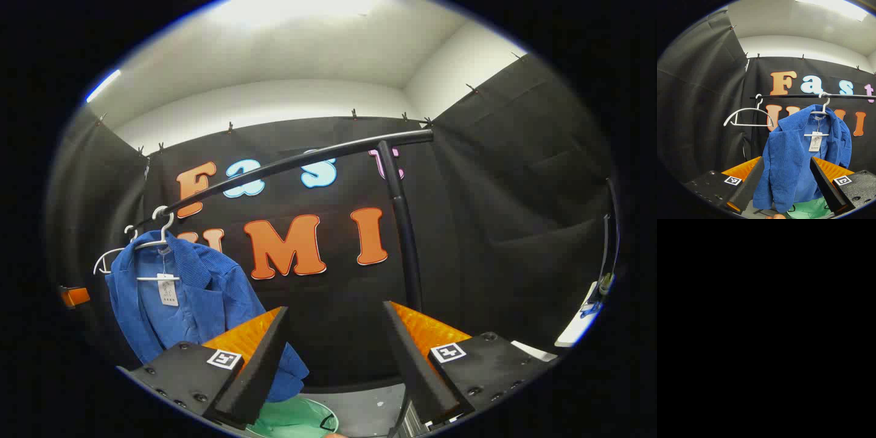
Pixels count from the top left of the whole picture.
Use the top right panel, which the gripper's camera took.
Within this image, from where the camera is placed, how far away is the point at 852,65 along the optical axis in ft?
2.821

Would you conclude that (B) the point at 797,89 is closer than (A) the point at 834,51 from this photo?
Yes

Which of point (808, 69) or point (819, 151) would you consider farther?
point (808, 69)

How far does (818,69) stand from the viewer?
94.9 cm

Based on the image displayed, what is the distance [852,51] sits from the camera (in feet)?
4.447

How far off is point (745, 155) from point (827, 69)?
1.544 metres

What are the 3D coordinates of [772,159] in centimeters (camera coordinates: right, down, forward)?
(1.0, 17.7, 26.7)

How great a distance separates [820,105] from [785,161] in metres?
0.273

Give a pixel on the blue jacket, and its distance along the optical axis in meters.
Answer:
[789, 158], 0.248 meters

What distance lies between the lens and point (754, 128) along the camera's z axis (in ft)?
1.725

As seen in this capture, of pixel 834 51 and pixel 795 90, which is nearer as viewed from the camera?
pixel 795 90

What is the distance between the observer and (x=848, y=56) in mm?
1379

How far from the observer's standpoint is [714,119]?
2.227ft

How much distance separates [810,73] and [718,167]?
142.1cm

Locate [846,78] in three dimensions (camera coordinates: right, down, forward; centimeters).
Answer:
(95.1, -45.1, 82.9)

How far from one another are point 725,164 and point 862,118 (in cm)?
155.8

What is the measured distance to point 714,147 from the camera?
634mm

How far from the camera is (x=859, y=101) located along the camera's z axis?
73.5 centimetres
